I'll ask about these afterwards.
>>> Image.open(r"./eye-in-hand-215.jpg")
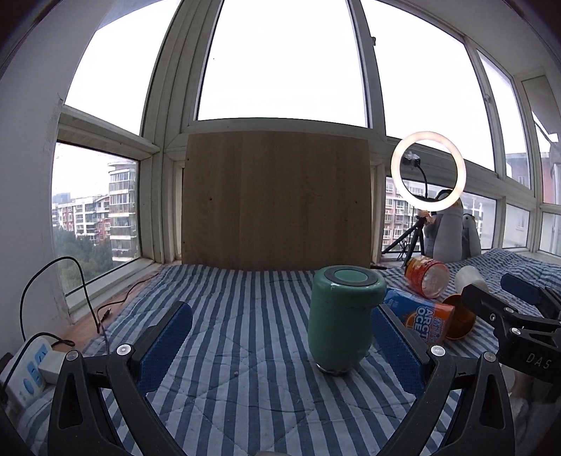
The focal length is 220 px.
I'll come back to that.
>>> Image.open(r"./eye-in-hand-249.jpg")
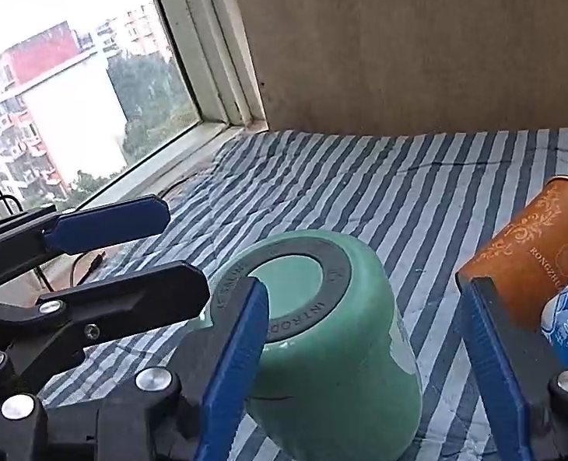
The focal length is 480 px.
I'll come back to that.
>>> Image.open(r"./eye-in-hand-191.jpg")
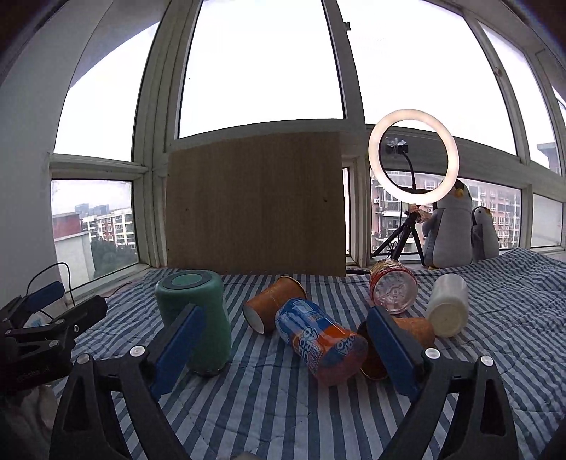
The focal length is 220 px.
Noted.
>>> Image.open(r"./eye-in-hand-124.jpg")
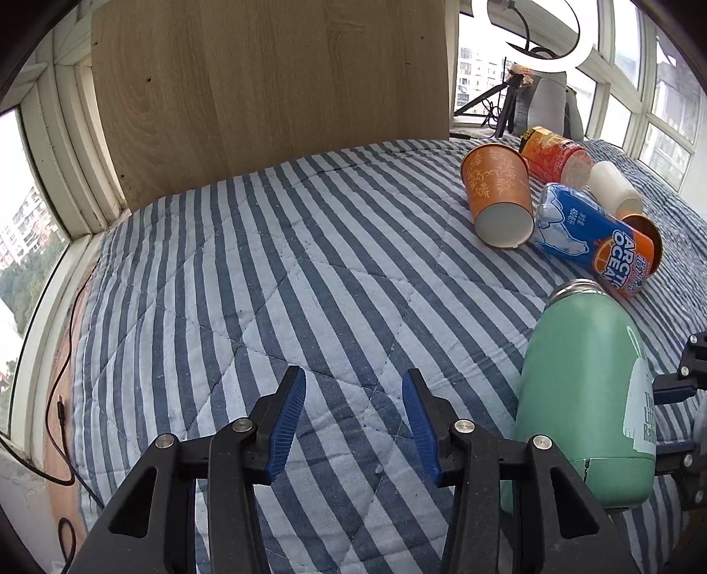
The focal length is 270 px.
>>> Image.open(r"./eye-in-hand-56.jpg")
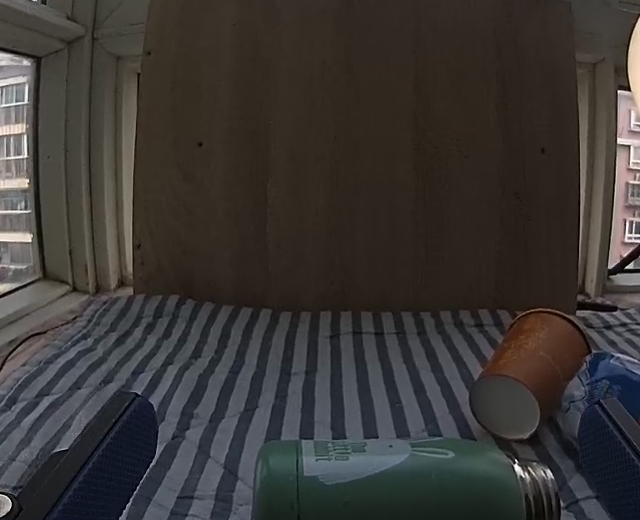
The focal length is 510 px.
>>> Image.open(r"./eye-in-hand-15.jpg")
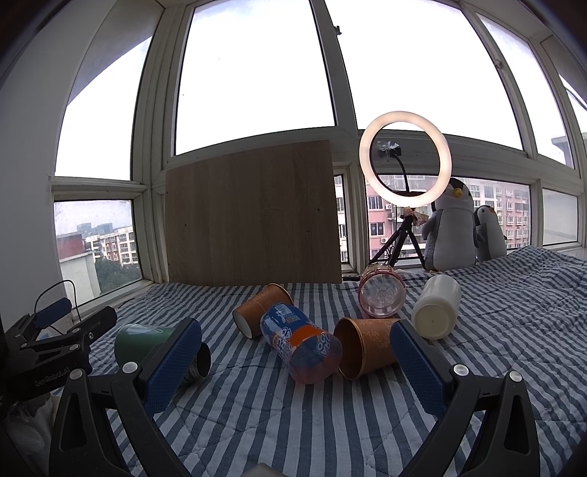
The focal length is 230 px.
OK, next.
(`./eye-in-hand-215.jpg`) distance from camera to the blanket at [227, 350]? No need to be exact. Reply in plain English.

Seen from the camera, the blanket at [227, 350] lies at a depth of 24 cm.

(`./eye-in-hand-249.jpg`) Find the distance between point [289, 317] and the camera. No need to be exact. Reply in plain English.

From the lens, point [289, 317] is about 16 cm away.

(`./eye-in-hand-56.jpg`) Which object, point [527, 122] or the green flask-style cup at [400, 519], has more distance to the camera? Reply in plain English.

When point [527, 122] and the green flask-style cup at [400, 519] are compared by camera distance, the farther is point [527, 122].

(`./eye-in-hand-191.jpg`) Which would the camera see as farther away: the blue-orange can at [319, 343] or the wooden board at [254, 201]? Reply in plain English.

When the blue-orange can at [319, 343] and the wooden board at [254, 201] are compared by camera distance, the farther is the wooden board.

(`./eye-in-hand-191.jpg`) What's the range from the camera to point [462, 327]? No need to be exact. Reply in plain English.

Point [462, 327] sits 22 cm from the camera.

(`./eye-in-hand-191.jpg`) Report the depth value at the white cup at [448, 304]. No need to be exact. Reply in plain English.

Looking through the camera, the white cup at [448, 304] is about 23 cm away.

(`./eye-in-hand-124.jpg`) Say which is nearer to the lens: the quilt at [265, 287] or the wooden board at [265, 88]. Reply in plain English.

Between the quilt at [265, 287] and the wooden board at [265, 88], the one closer to the camera is the quilt.

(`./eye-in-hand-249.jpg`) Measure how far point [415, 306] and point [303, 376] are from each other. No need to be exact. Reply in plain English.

Taking depth into account, point [415, 306] and point [303, 376] are 17 cm apart.

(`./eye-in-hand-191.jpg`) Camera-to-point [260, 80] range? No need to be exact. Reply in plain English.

From where the picture was taken, point [260, 80] is about 59 cm away.

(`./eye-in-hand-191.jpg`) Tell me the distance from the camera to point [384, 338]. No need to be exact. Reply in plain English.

The distance between the camera and point [384, 338] comes out to 9 cm.

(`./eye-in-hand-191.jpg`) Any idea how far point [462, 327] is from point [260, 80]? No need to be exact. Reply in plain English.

A string stretched from point [462, 327] to point [260, 80] would measure 84 cm.

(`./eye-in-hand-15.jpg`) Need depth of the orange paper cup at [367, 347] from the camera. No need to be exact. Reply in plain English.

The orange paper cup at [367, 347] appears at a camera distance of 20 cm.

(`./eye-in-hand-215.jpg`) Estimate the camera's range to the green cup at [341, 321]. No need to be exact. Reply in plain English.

Seen from the camera, the green cup at [341, 321] lies at a depth of 18 cm.

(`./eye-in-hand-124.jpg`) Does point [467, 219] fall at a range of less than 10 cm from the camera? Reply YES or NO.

NO.

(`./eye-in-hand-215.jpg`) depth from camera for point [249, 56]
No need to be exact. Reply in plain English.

Point [249, 56] lies at roughly 59 cm from the camera.

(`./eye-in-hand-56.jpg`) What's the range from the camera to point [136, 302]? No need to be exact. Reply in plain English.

The depth of point [136, 302] is 56 cm.

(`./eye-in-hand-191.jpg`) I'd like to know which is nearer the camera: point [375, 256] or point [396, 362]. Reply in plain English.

Comparing point [375, 256] with point [396, 362], the nearer to the camera is point [396, 362].

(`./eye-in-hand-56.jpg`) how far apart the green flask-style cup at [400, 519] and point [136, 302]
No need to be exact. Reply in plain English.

The distance separating the green flask-style cup at [400, 519] and point [136, 302] is roughly 46 cm.

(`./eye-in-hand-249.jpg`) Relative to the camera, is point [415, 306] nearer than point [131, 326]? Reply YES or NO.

NO.

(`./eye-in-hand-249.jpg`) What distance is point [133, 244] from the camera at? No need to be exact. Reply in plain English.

The camera depth at point [133, 244] is 50 cm.

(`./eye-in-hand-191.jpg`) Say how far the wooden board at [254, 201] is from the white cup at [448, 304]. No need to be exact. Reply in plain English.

The straight-line distance between the wooden board at [254, 201] and the white cup at [448, 304] is 51 cm.

